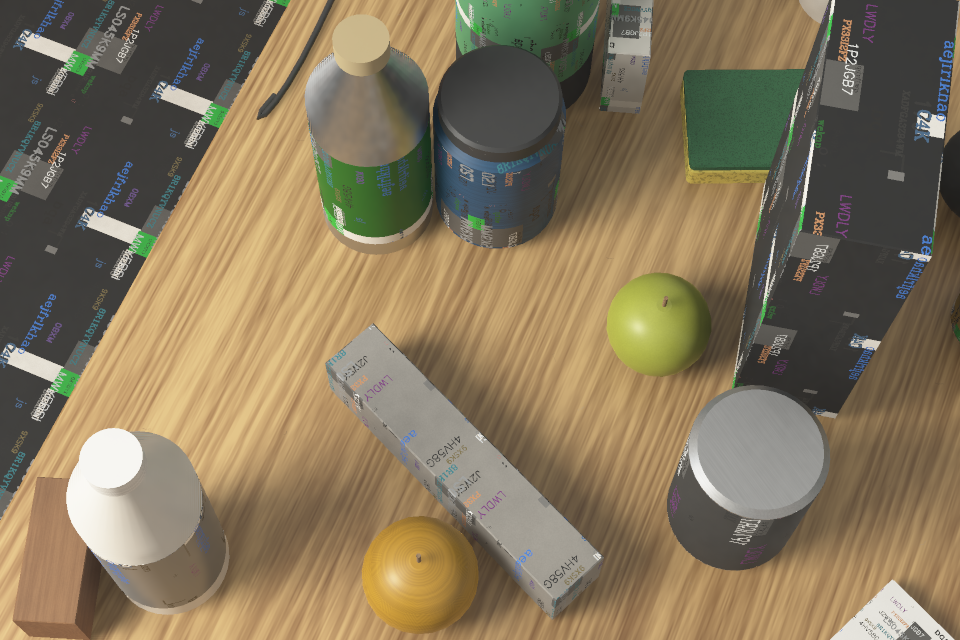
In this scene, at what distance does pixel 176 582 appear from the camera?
2.901 feet

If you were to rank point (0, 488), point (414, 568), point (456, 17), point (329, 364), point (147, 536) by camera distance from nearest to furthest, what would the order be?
point (147, 536) → point (414, 568) → point (329, 364) → point (456, 17) → point (0, 488)

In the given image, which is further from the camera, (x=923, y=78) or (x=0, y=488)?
(x=0, y=488)

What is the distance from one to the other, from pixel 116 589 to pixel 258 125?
1.016 feet

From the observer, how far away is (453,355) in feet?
3.29

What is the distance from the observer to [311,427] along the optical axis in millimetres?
983

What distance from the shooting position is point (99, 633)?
3.062 ft

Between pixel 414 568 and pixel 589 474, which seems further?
pixel 589 474

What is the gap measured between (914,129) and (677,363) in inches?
8.51

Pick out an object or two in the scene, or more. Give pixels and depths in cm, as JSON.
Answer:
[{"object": "block", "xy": [56, 570], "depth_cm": 90.7}, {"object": "jar", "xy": [498, 146], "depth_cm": 91.9}]

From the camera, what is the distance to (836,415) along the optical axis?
98.2 centimetres

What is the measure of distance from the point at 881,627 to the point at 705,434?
0.17m

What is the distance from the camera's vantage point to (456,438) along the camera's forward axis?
3.067 feet

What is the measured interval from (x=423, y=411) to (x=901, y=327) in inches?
11.85

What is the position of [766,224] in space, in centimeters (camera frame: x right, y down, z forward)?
(16.8, -5.6, 97.5)

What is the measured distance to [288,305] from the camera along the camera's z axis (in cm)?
101.4

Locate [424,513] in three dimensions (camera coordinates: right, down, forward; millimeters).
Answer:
(-32, 112, 963)

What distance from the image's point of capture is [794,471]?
2.818ft
